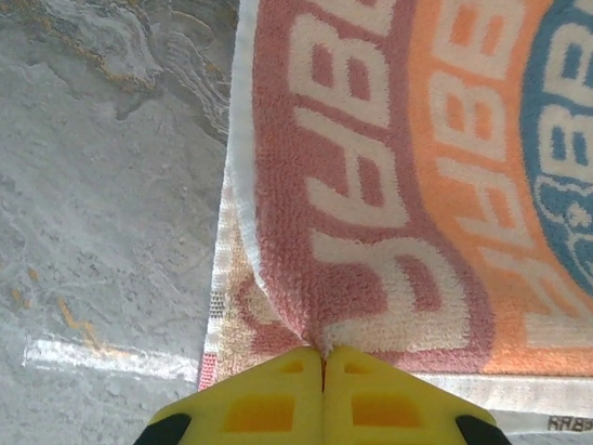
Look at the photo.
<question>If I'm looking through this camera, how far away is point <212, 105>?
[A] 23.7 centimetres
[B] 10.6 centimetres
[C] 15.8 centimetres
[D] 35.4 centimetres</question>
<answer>[C]</answer>
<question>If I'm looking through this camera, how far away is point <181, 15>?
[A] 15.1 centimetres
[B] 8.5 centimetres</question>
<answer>[A]</answer>
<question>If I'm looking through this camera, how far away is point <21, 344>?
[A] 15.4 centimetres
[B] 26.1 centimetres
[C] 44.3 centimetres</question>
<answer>[A]</answer>
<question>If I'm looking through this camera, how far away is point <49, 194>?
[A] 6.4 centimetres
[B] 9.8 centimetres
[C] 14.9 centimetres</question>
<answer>[C]</answer>
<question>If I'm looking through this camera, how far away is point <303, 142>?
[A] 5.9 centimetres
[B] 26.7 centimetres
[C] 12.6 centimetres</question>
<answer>[C]</answer>
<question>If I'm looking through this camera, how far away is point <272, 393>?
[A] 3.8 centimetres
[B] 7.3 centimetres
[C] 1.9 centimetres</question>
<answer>[B]</answer>
